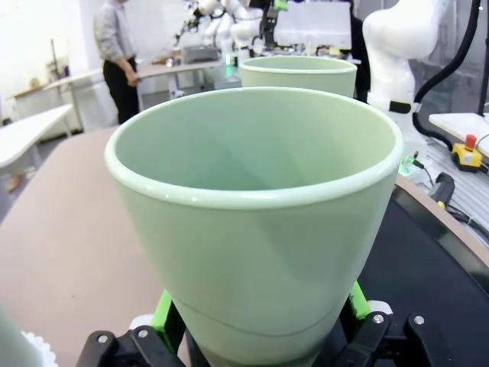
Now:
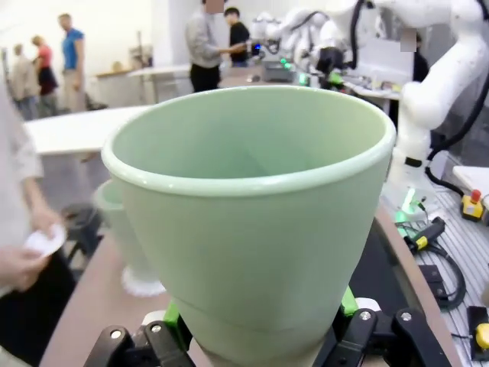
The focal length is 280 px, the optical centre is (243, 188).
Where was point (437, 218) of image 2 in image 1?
[442, 175]
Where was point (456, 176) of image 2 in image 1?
[435, 124]
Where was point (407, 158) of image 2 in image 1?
[392, 103]
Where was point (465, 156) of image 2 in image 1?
hidden
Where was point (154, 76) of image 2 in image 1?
[72, 85]
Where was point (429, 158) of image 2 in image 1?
[416, 100]
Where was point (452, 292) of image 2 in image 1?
out of view
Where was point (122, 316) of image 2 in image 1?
out of view
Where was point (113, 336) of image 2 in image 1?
on the gripper
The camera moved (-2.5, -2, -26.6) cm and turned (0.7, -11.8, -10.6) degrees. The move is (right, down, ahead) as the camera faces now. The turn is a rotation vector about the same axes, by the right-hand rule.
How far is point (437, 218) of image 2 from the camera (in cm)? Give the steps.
Same point in image 1: (442, 175)
Lens distortion: too large to triangulate
Estimated depth ≈ 68.6 cm
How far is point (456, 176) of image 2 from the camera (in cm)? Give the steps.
Same point in image 1: (435, 124)
Lens distortion: too large to triangulate
Estimated depth ≈ 89.3 cm
